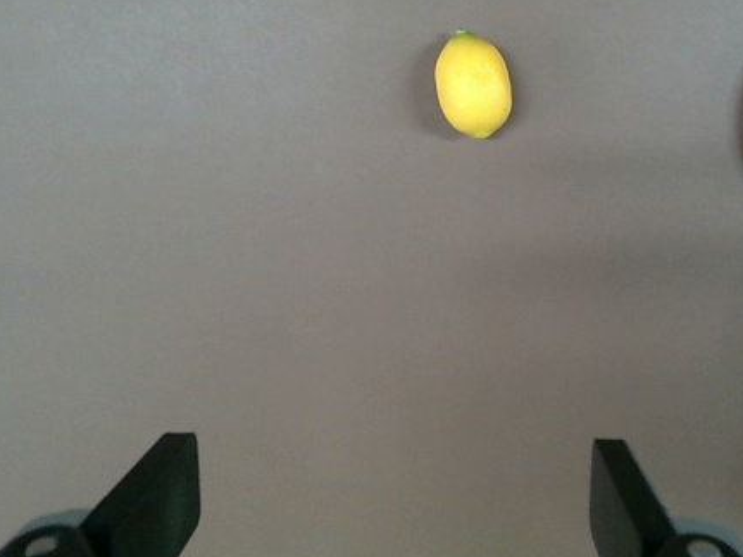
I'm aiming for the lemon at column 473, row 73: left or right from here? right
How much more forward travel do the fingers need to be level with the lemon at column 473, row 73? 15.7 in
